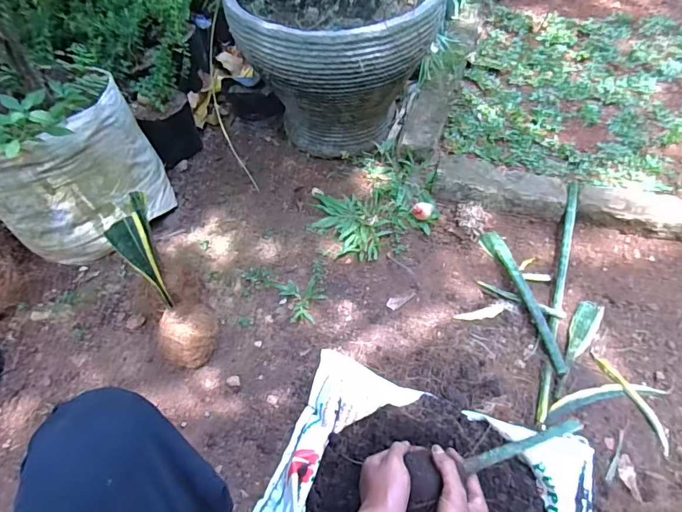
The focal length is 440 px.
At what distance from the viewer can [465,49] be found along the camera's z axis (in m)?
1.208

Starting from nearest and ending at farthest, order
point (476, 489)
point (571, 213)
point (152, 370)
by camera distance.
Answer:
point (476, 489) → point (152, 370) → point (571, 213)

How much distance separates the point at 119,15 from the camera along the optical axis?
1.020m

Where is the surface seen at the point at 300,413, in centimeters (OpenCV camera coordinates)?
(-6.6, 26.1, 73.2)

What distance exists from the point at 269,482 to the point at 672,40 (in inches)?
58.45

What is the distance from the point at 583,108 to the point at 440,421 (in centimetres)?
85.3

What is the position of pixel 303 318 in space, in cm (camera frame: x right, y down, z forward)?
(-7.1, 11.8, 83.1)

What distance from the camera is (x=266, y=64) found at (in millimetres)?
809

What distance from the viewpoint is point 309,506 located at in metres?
0.638

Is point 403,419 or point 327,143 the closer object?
point 403,419

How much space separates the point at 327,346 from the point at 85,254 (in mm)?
509

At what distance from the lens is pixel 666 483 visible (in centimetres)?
64.7

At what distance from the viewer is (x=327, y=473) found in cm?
65.7

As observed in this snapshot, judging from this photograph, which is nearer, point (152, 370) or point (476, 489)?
point (476, 489)

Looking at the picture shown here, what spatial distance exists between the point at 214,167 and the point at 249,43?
34.8cm

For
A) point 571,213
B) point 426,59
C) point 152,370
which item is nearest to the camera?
point 152,370

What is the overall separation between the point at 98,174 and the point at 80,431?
1.937 ft

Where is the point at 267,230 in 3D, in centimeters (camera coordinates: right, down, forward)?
(-15.8, -5.4, 95.4)

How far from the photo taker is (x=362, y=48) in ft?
2.418

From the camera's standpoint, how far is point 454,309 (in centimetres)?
84.2

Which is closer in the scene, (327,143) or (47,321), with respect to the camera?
(47,321)

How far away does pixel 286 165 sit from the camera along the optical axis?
1055 mm

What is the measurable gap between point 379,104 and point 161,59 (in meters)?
0.458
